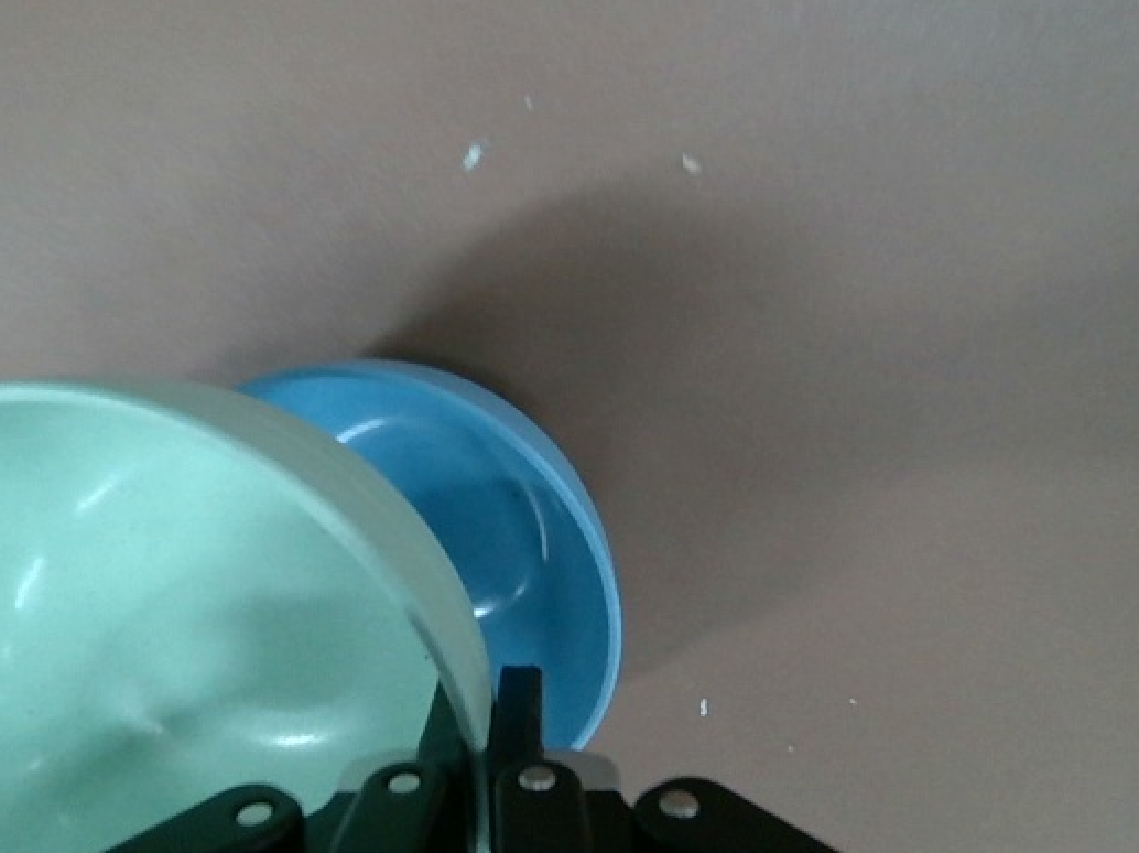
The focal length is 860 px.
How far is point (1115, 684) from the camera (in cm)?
24.5
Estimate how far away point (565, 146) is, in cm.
22.5
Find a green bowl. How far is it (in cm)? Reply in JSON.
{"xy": [133, 598], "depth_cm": 18.2}
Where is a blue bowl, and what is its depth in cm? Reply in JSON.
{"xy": [501, 497], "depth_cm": 24.3}
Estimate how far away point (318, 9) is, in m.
0.225
